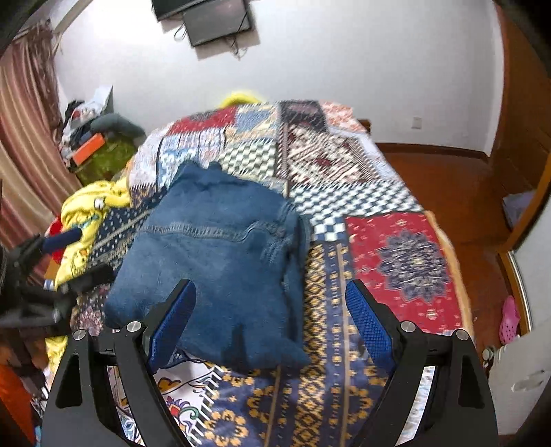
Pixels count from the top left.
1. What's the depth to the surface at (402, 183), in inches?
Roughly 14.3 inches.
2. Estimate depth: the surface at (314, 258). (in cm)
Roughly 27.4 centimeters.
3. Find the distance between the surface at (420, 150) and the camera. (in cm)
Roughly 124.2 centimeters.
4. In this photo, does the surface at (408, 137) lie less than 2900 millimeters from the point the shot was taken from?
Yes.
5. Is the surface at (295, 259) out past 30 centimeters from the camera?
No.
